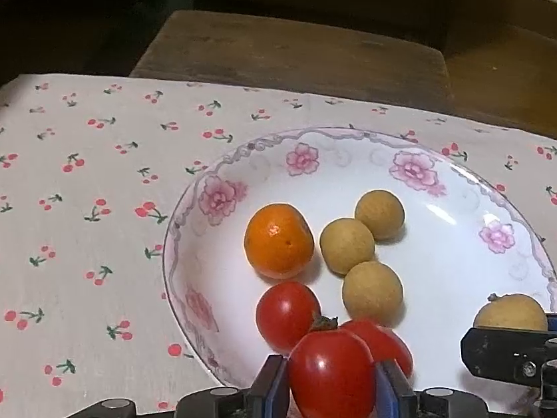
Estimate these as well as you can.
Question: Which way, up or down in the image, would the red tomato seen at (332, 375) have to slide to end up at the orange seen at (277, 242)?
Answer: up

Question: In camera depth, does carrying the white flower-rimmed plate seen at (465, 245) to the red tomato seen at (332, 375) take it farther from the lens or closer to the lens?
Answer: closer

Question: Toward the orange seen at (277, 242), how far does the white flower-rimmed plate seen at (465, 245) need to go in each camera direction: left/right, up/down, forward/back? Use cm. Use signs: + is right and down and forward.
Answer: [-9.7, 0.0, -5.2]

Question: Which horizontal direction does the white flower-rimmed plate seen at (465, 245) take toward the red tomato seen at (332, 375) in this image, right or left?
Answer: left

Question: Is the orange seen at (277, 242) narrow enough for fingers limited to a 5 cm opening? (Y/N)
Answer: Y

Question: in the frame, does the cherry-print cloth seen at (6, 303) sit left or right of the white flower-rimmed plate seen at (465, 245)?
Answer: left

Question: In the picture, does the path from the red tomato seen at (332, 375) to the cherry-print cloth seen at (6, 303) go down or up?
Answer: up

